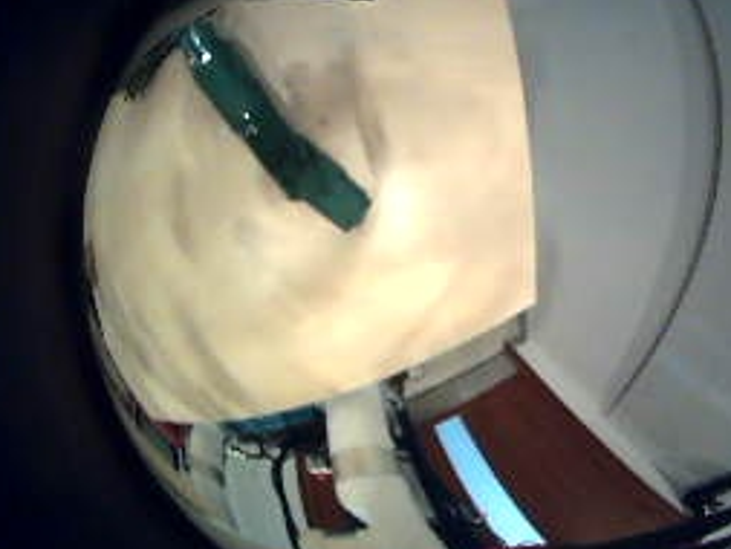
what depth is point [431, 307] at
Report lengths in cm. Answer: 26.9
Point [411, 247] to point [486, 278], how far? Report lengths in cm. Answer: 11.6
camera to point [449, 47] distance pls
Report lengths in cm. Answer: 13.3
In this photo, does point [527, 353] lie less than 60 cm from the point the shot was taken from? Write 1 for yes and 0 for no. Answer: 0
